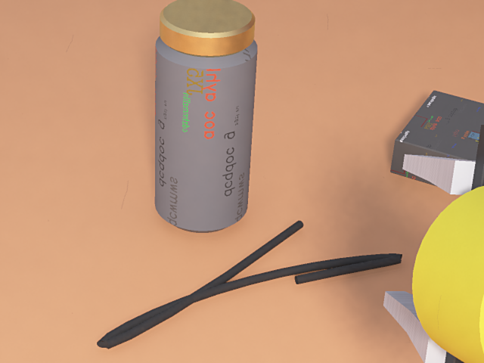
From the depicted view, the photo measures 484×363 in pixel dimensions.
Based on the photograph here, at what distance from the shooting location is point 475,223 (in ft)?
1.089

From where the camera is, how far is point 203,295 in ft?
1.960

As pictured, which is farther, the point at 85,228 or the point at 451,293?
the point at 85,228

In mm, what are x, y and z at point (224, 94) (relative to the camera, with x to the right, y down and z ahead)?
(-10, -50, 596)

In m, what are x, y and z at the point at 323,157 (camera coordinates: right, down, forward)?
(0.058, -0.017, 0.737)

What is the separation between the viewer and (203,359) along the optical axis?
1.833 feet

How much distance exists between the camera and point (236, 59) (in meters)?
0.591

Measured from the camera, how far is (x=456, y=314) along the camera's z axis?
32.6 cm

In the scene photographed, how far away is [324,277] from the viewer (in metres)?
0.619

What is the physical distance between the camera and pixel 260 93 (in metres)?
0.813

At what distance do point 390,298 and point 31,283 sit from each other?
265 millimetres

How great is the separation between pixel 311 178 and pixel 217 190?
4.09 inches

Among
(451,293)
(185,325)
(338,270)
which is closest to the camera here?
(451,293)

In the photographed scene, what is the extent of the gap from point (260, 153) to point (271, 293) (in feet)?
0.507

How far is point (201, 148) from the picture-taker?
613 millimetres

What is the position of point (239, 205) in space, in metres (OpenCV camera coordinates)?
(-0.002, 0.015, 0.650)

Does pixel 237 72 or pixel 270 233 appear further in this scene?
pixel 270 233

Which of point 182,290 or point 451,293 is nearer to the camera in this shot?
point 451,293

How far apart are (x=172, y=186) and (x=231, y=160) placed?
0.133 ft

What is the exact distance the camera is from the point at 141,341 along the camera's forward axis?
22.38 inches

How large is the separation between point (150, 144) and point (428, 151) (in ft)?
0.641

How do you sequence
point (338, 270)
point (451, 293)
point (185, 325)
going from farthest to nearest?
point (338, 270)
point (185, 325)
point (451, 293)

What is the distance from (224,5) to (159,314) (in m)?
0.183
